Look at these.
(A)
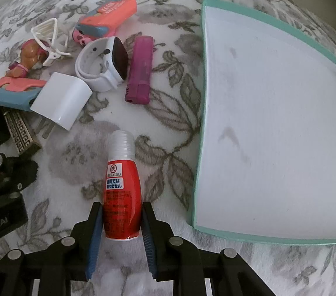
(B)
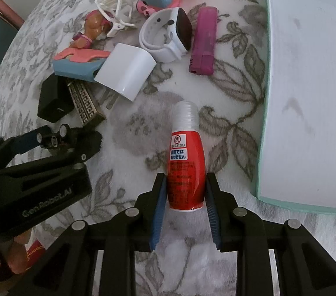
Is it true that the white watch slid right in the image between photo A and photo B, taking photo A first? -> yes
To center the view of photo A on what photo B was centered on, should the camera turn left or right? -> left
